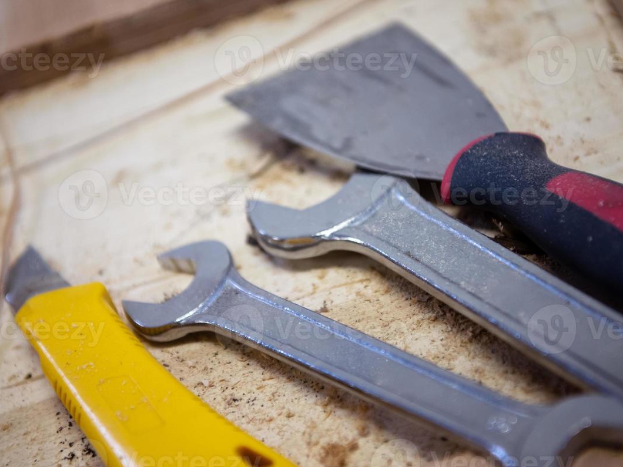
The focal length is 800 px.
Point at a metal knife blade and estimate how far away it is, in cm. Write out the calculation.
Location: (377, 104)
Opposite edges: (230, 96), (499, 117)
Size in the image = √((499 − 230)² + (117 − 96)²) = 270 px
Actual size ≈ 9.5 cm
Depth = focal length × actual size / size in the image = 800 × 9.5 / 270 = 28.1 cm
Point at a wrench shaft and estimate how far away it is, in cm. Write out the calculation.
Location: (371, 368)
Opposite edges: (215, 301), (526, 433)
Size in the image = √((526 − 215)² + (433 − 301)²) = 338 px
Actual size ≈ 9.0 cm
Depth = focal length × actual size / size in the image = 800 × 9.0 / 338 = 21.3 cm
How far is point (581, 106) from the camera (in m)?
0.273
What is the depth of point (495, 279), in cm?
21.6
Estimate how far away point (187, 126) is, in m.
0.315
